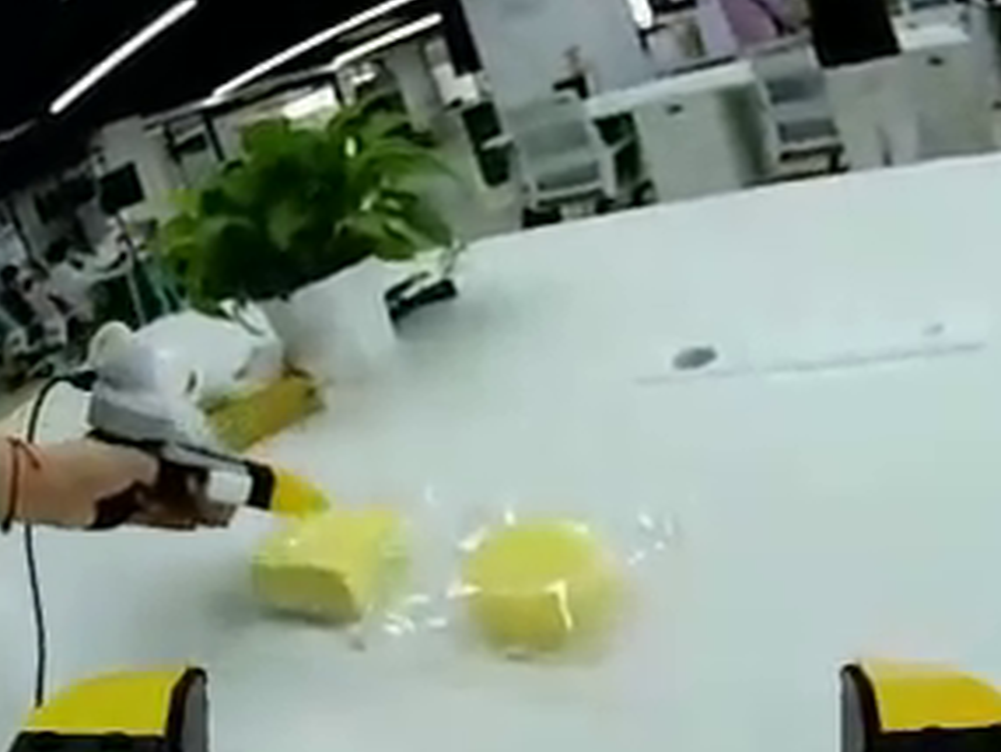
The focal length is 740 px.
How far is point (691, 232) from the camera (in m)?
1.000
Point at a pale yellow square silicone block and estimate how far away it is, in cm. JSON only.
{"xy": [327, 571], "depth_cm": 43.4}
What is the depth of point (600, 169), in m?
3.442
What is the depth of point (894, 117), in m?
2.556
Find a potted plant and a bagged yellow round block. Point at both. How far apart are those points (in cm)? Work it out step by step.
Potted plant: at (288, 232), depth ≈ 72.6 cm
Bagged yellow round block: at (544, 582), depth ≈ 36.4 cm
Offset across the image ≈ 34.6 cm
Depth offset = 72.6 − 36.4 = 36.2 cm
Straight-line distance = √(offset across the image² + depth offset²) = √(34.6² + 36.2²) = 50.1 cm
